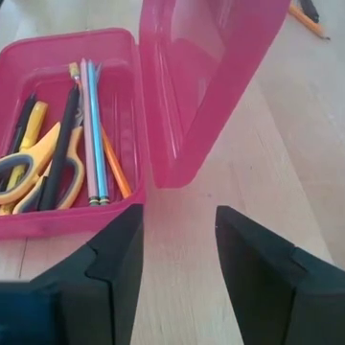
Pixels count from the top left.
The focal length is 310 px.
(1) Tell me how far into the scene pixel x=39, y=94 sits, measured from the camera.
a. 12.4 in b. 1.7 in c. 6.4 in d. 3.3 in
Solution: a. 12.4 in
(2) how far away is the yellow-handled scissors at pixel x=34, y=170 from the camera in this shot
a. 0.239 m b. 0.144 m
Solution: a. 0.239 m
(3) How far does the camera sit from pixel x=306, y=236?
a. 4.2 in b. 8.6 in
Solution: b. 8.6 in
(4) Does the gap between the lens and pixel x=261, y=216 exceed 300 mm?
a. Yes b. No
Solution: b. No
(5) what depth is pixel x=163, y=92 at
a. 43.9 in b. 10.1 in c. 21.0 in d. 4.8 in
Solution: b. 10.1 in
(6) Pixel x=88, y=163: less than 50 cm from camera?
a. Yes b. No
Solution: a. Yes
